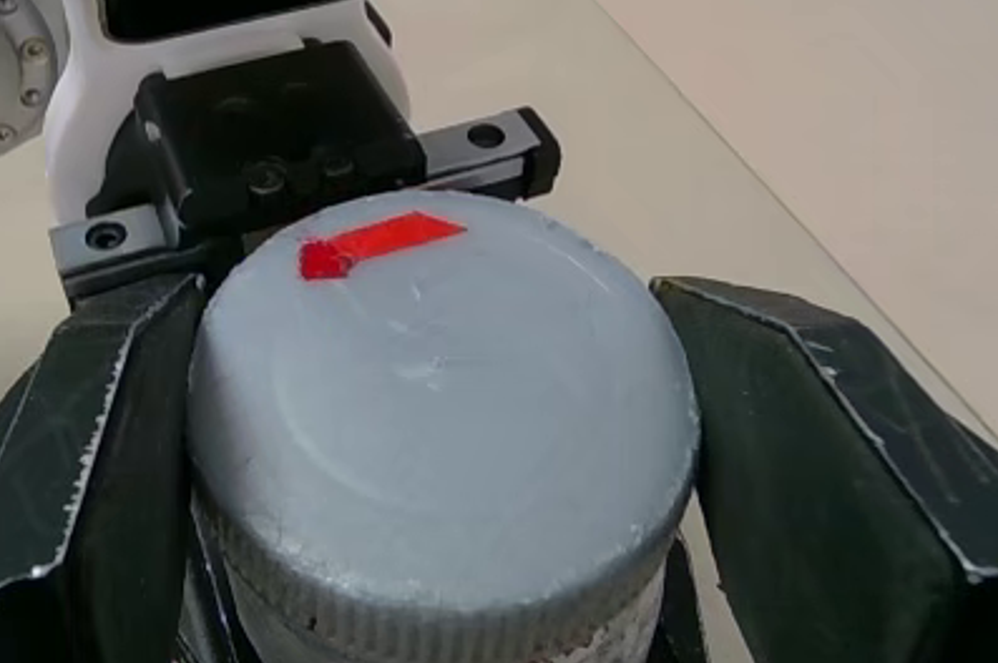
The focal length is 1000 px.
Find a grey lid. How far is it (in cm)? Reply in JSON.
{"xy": [443, 440], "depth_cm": 8.5}
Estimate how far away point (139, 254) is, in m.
0.134
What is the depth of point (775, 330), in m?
0.081
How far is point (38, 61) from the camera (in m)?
0.209
